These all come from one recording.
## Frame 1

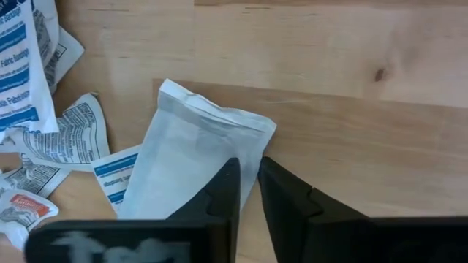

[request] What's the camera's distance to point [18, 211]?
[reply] 15.1 cm
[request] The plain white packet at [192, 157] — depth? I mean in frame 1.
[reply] 11.1 cm
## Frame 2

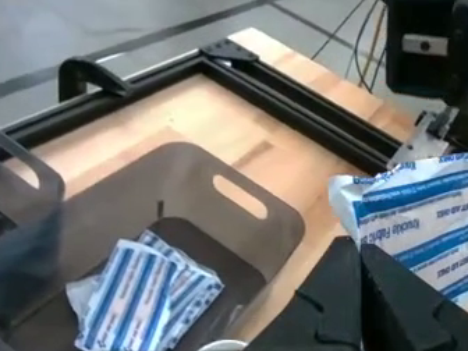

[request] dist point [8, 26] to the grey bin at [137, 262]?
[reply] 191.0 cm
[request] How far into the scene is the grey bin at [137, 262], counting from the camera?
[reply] 35.2 cm
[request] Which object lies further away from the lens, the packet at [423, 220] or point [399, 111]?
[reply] point [399, 111]
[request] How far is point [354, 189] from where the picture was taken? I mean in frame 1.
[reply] 10.4 cm
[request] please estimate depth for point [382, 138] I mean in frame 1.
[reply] 9.5 cm
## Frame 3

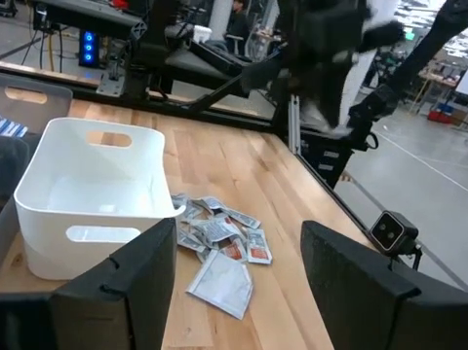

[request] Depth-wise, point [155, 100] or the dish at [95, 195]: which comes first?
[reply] the dish at [95, 195]
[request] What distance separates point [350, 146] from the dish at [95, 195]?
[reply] 67.3 cm
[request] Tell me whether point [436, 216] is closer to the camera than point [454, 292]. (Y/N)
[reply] N
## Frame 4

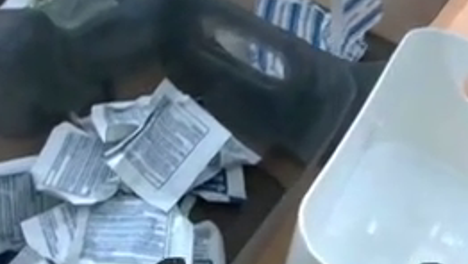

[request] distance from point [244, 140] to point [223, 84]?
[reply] 3.4 cm
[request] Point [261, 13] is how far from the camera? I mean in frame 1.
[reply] 9.2 cm
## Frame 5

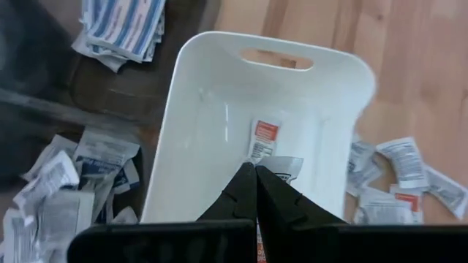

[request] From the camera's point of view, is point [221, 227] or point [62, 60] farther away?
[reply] point [62, 60]
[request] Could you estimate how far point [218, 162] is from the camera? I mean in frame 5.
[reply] 22.5 cm
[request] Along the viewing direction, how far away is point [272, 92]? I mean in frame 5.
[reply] 23.1 cm
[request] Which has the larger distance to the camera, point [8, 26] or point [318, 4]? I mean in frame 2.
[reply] point [318, 4]
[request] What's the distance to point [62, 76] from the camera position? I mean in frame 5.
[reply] 23.5 cm
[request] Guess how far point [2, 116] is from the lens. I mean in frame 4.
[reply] 28.9 cm
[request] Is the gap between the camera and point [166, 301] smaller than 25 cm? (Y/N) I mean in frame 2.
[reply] N
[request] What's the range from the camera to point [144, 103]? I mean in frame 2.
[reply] 53.1 cm
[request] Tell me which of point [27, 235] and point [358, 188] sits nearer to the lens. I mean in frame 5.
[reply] point [27, 235]
